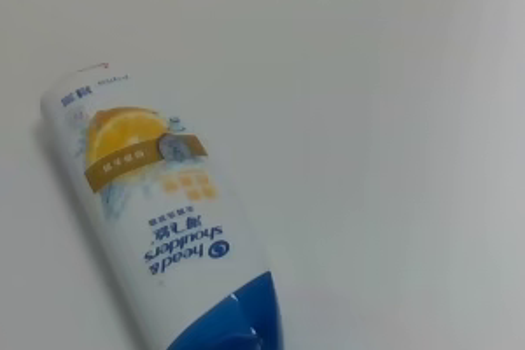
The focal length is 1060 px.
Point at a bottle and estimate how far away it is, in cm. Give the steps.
Pixel: (184, 254)
Edge pixels: (110, 261), (236, 201)
Span in pixels = sqrt((236 - 110)^2 + (261 - 201)^2) = 140 px
True span ≈ 5.5 cm
Distance from the camera = focal length * true span / span in pixels = 1060 * 5.5 / 140 = 41.6 cm
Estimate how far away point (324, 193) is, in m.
0.47
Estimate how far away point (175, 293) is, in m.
0.40
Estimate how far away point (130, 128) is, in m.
0.44
